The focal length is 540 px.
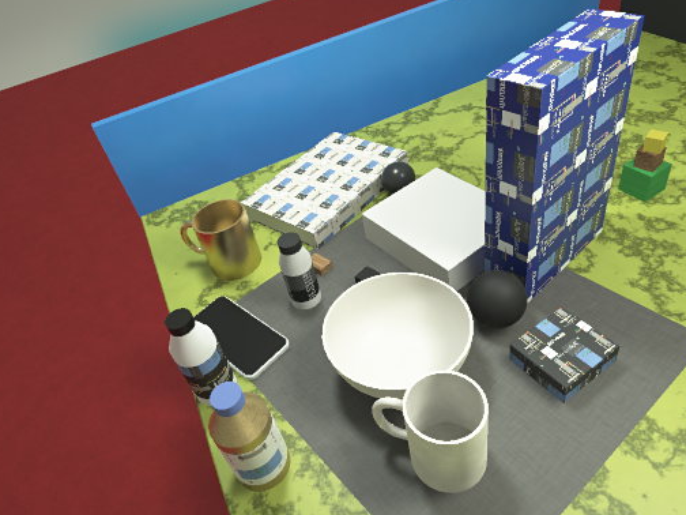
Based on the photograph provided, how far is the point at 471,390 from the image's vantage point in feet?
1.688

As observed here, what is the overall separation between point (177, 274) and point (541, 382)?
0.550m

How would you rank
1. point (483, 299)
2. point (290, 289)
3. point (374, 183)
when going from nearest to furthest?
1. point (483, 299)
2. point (290, 289)
3. point (374, 183)

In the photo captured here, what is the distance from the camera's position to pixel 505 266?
2.175ft

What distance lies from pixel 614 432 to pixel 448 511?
18.7 cm

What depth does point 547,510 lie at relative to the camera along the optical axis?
1.651ft

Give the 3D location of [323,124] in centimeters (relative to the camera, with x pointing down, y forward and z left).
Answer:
(-28.4, 114.4, 4.3)

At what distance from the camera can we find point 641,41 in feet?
3.779

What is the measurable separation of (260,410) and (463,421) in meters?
0.213

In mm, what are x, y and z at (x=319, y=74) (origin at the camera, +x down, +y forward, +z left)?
(-368, 1075, 48)

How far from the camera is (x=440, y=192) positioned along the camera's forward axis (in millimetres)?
802

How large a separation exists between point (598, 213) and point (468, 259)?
7.26 inches

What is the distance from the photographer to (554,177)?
1.908ft

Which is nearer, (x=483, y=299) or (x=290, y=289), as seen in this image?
(x=483, y=299)

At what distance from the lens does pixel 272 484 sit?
21.94 inches

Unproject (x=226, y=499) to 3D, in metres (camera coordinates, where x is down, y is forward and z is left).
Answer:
(0.253, 0.560, 0.122)

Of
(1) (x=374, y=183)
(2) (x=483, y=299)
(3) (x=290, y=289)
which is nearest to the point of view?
(2) (x=483, y=299)

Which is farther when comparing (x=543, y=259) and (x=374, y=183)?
(x=374, y=183)

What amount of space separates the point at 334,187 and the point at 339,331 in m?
0.315

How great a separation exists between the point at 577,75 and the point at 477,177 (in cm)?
38.0

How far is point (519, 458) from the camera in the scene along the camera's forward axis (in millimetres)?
543

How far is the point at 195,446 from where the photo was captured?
1594mm
